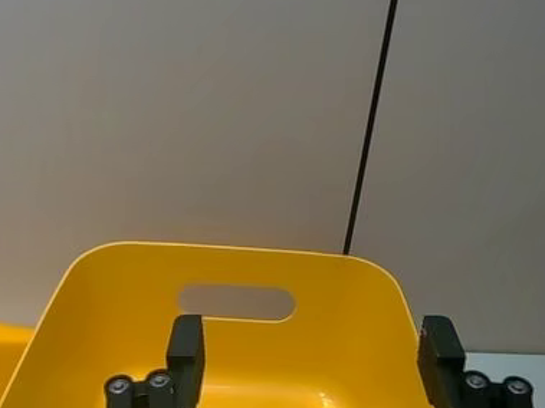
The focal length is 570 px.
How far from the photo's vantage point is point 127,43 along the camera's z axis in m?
0.33

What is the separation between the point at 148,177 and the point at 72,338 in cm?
11.1

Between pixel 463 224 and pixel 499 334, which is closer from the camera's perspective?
pixel 463 224

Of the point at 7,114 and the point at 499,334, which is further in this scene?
the point at 499,334

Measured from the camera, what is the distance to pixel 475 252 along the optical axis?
1.337 ft

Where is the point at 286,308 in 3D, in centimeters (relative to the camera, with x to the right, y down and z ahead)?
(1.0, 7.6, 40.7)

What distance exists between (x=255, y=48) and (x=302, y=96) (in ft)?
0.13

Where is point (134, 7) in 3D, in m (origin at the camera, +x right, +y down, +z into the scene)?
(-0.076, -0.108, 0.314)

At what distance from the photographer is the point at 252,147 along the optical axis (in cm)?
36.1

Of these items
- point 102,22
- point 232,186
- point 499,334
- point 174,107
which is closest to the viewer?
point 102,22

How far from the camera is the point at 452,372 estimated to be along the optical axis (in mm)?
149

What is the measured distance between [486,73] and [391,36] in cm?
6.3

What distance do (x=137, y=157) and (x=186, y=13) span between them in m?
0.10

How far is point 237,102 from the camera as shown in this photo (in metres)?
0.34

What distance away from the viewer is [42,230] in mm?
392

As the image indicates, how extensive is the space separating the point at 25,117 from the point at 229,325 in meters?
0.19

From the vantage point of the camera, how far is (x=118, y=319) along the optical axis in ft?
1.24

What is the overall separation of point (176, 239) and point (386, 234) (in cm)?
14.8

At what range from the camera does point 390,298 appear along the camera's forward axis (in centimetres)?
35.1

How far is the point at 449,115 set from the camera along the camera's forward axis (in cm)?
35.0

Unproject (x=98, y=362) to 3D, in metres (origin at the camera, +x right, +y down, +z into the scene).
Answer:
(-0.118, 0.108, 0.380)

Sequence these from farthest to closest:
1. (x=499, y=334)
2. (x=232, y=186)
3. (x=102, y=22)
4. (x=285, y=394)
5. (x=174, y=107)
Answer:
1. (x=499, y=334)
2. (x=285, y=394)
3. (x=232, y=186)
4. (x=174, y=107)
5. (x=102, y=22)

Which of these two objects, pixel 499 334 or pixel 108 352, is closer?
pixel 108 352
